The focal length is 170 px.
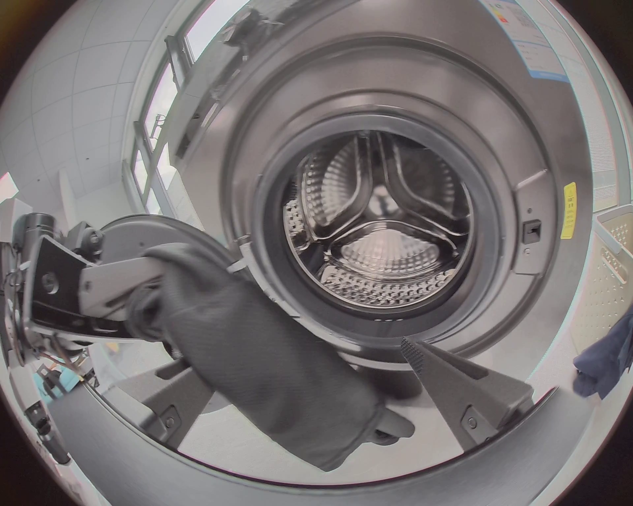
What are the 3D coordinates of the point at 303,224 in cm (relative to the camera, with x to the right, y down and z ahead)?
(-4.4, -9.3, 55.4)

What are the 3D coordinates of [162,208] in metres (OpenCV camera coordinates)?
(-2.250, -0.649, 1.916)

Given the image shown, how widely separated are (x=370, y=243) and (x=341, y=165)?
23.7 cm

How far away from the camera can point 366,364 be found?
28.7 cm

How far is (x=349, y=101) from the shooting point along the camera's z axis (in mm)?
123

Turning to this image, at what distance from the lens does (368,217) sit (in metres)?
0.451

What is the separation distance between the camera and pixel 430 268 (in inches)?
16.92

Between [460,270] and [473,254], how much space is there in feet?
0.138

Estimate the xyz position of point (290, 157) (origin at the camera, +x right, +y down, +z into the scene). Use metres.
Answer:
(-0.028, -0.104, 0.170)

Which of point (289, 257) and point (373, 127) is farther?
point (289, 257)

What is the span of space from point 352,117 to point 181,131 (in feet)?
0.956

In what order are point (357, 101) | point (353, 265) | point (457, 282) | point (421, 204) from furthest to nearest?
point (353, 265), point (421, 204), point (457, 282), point (357, 101)

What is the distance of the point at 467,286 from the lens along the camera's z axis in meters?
0.168

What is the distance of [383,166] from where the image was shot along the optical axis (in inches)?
14.50

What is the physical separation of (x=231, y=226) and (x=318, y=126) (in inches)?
8.50

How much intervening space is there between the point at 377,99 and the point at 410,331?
0.290m

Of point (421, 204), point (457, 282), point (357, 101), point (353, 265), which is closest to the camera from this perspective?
point (357, 101)

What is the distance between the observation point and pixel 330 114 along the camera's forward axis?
0.134 metres

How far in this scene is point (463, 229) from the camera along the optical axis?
1.168ft

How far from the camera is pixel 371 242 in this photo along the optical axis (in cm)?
49.2

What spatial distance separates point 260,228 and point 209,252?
0.096 metres

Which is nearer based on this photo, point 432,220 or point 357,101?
point 357,101

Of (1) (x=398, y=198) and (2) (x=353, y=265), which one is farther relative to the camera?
(2) (x=353, y=265)
